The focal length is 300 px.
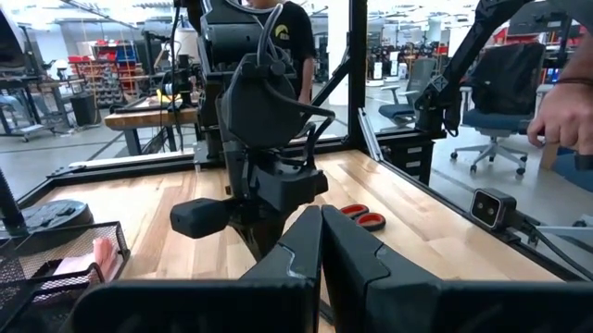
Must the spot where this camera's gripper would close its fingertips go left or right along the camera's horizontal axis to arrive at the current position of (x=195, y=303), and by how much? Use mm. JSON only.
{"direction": "left", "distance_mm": 22}

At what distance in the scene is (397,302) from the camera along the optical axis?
47 millimetres

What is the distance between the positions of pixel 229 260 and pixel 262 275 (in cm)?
35.9

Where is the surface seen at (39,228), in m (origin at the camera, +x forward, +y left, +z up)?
(0.440, 0.384, -0.089)

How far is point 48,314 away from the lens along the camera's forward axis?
11.93 inches

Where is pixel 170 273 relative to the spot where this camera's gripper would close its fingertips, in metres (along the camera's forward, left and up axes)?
(0.264, 0.169, -0.111)

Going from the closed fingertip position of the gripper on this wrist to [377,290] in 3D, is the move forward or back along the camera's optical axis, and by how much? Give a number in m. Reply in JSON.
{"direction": "back", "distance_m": 0.054}

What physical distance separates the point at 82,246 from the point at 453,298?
1.715 ft

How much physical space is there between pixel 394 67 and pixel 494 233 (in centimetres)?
472.4

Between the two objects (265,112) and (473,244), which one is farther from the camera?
(473,244)

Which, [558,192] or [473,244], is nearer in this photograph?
[473,244]

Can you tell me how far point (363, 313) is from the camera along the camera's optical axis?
63 mm

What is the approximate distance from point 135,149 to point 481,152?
3119mm

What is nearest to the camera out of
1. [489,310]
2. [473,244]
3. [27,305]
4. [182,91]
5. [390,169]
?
[489,310]

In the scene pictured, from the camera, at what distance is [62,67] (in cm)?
426.4

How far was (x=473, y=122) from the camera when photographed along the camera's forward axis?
8.897ft

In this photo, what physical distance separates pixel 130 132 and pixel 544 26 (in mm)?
4192

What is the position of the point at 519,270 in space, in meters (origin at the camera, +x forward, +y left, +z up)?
(0.347, -0.258, -0.119)

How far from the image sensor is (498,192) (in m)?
0.420

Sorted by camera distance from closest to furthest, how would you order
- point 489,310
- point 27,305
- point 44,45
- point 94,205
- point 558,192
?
1. point 489,310
2. point 27,305
3. point 94,205
4. point 558,192
5. point 44,45

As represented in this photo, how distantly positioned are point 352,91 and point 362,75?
45 mm

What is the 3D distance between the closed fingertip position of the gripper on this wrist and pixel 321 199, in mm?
443

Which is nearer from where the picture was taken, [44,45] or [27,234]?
[27,234]

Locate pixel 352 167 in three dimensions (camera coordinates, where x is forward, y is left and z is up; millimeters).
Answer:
(690, -124, 3)

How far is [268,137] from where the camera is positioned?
24.0 cm

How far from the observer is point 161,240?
445mm

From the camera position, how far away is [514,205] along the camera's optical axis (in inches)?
15.96
